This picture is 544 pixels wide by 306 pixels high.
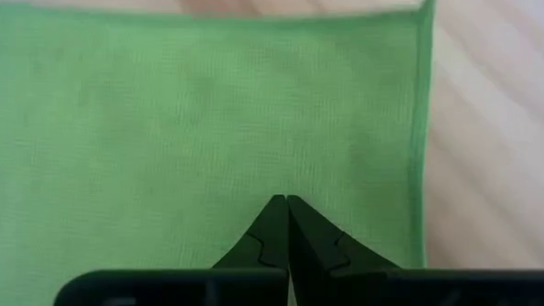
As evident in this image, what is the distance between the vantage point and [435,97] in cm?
13.2

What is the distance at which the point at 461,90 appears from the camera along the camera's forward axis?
5.20 inches

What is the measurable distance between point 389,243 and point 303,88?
0.245 feet

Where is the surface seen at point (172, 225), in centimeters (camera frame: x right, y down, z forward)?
(-4.2, 3.0, 12.3)

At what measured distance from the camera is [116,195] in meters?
0.125

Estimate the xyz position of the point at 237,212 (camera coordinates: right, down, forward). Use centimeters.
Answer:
(-1.5, 2.5, 12.4)

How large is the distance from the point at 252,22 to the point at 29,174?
12.1 cm

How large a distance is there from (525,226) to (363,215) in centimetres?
6.4

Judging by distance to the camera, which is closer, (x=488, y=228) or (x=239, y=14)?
(x=488, y=228)

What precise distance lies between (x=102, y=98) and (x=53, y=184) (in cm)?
4.3

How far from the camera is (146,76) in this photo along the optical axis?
135 mm

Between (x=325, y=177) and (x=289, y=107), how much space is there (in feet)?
0.112

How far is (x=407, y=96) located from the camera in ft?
0.433

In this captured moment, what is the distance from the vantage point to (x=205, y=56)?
5.38 inches

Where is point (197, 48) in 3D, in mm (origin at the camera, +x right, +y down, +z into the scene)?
(-35, -49, 137)

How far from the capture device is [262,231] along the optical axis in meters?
0.075

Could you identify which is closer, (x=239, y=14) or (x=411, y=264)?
(x=411, y=264)

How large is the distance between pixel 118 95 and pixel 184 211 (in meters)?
0.061

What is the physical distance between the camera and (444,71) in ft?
0.439

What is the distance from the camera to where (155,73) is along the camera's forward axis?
0.135m
